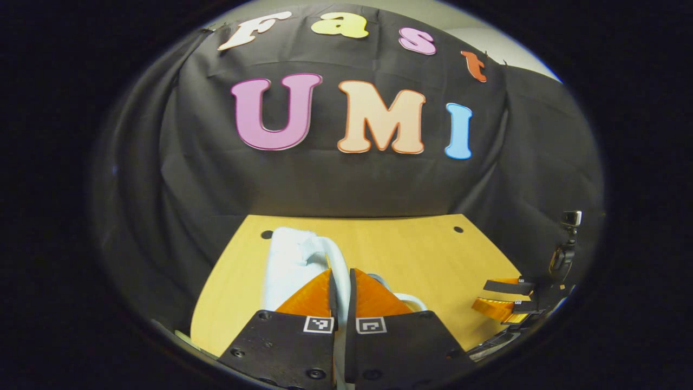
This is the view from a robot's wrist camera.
The spot at (334, 101) or the lid handle at (340, 265), farther from camera?
the spot at (334, 101)
The spot at (484, 264) or the spot at (206, 201), farther from camera?
the spot at (206, 201)
The spot at (254, 294) or the spot at (300, 190), farther from camera?
the spot at (300, 190)
The spot at (440, 188) or the spot at (234, 108), farther from camera?
the spot at (440, 188)
Distance from the spot at (484, 264) to the lid handle at (340, 265)? A rough figure will do.
76 centimetres
